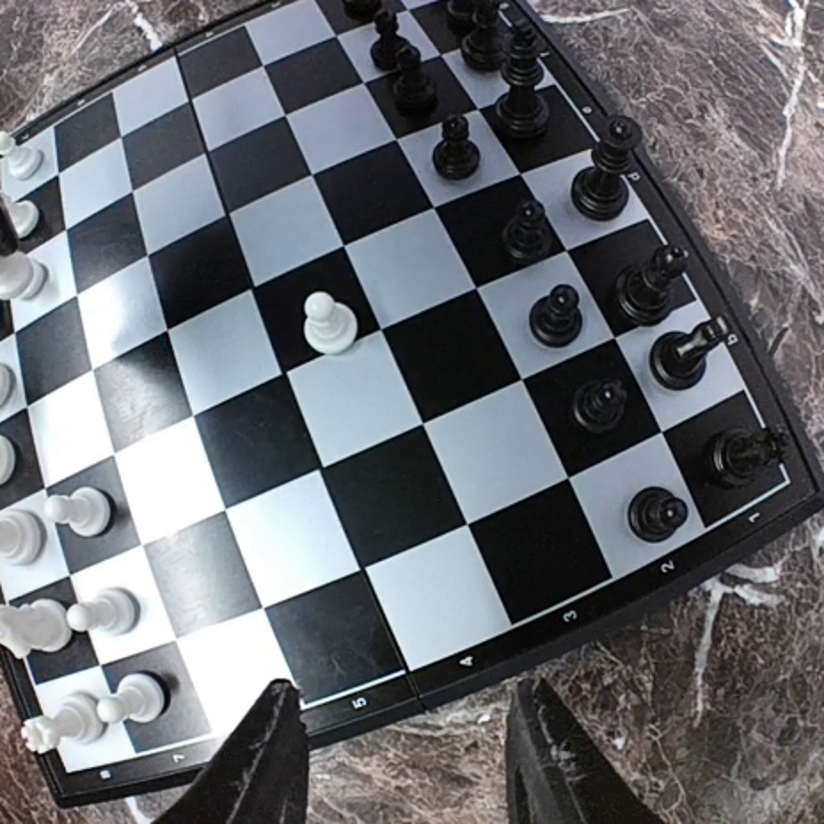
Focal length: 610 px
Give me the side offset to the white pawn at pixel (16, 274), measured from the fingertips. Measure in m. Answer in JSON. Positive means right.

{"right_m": -0.12}

